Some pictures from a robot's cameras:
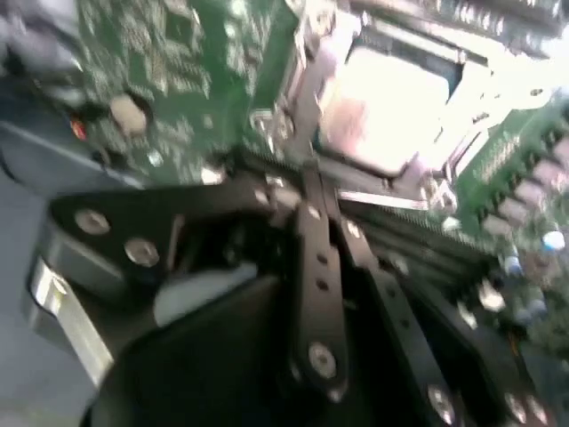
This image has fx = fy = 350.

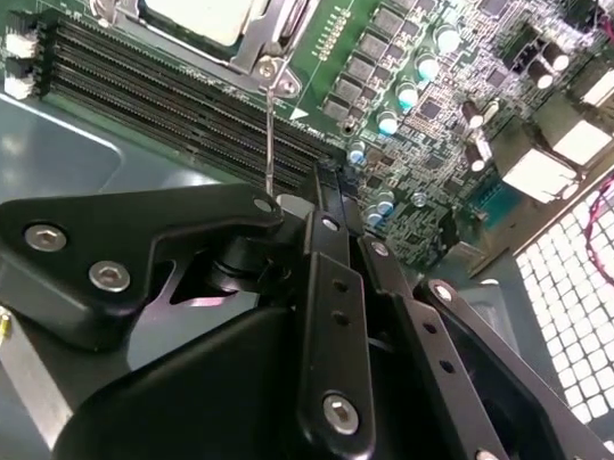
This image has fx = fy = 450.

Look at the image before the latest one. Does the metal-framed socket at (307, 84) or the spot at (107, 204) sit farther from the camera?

metal-framed socket at (307, 84)

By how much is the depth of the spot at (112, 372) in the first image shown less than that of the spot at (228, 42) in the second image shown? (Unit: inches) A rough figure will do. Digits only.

5

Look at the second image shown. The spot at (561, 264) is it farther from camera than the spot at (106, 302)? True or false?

true

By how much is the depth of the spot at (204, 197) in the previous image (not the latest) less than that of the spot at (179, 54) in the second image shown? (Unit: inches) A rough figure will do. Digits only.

3

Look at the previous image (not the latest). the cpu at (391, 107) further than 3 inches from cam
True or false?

true

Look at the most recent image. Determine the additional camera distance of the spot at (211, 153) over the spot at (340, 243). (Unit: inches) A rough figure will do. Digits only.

4

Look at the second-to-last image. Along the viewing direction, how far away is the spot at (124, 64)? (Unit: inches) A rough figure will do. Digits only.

7

